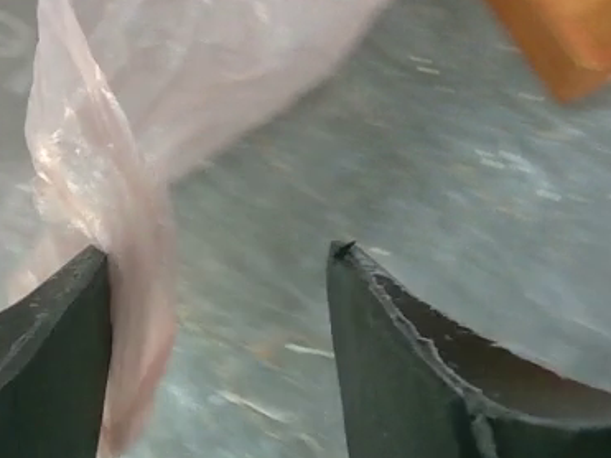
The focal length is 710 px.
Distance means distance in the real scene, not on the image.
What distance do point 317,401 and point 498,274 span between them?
0.109 metres

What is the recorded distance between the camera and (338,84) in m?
0.389

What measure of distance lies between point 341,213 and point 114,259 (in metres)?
0.245

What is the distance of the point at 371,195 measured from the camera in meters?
0.376

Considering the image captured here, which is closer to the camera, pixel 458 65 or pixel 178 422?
pixel 178 422

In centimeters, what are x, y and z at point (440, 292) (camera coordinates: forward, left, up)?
(36.5, -6.6, -3.1)

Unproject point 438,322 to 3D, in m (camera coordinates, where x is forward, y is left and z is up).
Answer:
(0.104, -0.018, -0.013)

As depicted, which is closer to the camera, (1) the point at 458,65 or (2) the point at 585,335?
(2) the point at 585,335

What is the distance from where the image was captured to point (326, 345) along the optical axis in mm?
360

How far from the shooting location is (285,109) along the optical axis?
38.6 cm

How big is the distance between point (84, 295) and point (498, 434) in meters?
0.072

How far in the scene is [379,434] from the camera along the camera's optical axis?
10.1 centimetres

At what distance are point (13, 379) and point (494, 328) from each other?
12.27 inches

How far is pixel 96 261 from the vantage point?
12.8 centimetres

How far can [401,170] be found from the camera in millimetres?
379

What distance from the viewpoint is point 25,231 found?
0.370 meters

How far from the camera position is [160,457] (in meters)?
0.349

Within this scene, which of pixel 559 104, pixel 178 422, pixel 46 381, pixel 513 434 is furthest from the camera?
pixel 559 104

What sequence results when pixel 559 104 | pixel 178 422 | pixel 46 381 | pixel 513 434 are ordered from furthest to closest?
1. pixel 559 104
2. pixel 178 422
3. pixel 46 381
4. pixel 513 434

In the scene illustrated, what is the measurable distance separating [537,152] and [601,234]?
51 mm

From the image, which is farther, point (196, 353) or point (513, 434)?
point (196, 353)

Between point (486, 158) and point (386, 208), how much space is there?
58 millimetres

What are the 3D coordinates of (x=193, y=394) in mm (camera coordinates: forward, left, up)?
(355, 56, -82)
